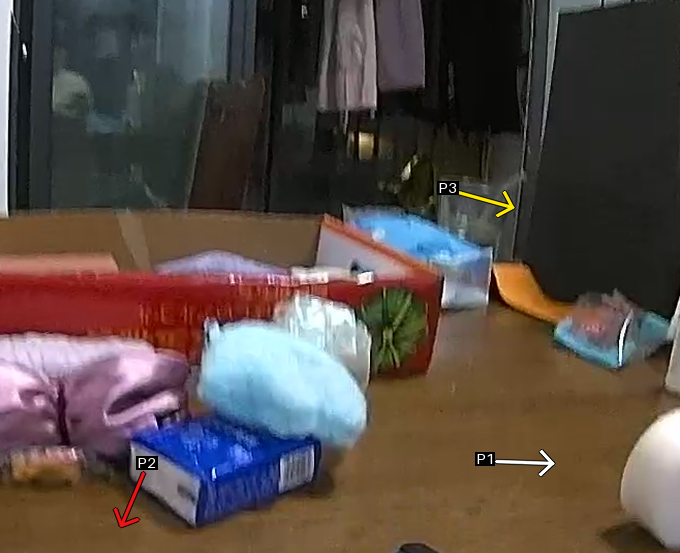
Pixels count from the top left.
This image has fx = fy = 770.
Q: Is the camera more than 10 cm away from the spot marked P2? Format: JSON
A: {"answer": true}
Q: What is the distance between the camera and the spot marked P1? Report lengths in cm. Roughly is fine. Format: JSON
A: {"answer_cm": 41}
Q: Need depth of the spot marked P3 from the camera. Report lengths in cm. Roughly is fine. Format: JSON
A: {"answer_cm": 87}
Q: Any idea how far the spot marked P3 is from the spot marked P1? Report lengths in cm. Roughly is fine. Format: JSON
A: {"answer_cm": 49}
